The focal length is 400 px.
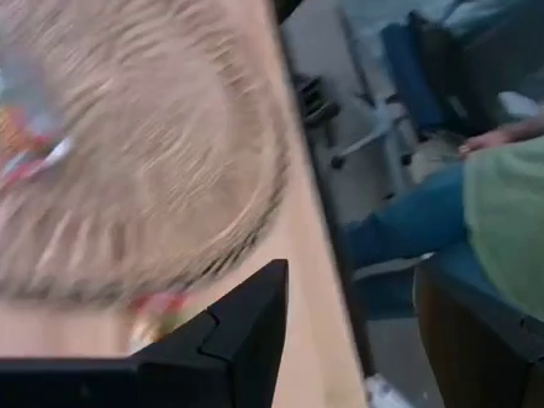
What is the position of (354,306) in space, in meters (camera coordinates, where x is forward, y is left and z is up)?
(0.393, -0.083, -0.103)

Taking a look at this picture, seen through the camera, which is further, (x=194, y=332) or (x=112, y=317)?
(x=112, y=317)

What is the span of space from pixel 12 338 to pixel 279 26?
45.7 cm

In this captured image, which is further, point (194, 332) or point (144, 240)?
point (144, 240)

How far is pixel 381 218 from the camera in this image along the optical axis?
123.4 centimetres

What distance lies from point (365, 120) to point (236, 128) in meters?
1.959

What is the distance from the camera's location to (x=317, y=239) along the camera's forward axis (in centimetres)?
40.3

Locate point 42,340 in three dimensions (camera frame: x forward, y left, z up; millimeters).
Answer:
(249, 133, -80)

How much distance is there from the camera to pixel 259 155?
40.5 centimetres

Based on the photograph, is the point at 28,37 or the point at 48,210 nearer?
the point at 48,210

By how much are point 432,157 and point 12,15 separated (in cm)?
172.6

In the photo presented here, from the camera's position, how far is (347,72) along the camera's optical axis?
2.400 metres

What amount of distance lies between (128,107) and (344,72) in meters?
2.225

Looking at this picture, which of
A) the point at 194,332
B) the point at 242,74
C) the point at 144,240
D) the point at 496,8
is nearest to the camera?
the point at 194,332

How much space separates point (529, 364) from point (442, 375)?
0.110 ft

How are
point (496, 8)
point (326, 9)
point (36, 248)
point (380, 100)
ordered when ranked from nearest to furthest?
point (36, 248)
point (496, 8)
point (380, 100)
point (326, 9)

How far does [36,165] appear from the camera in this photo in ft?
0.947

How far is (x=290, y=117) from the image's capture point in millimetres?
465

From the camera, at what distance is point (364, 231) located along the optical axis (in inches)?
51.20

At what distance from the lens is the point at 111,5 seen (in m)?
0.380

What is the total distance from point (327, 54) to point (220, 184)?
2.195 m

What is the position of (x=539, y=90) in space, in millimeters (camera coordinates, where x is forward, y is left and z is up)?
(1601, -1159, 496)

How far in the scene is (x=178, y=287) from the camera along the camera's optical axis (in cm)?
30.6
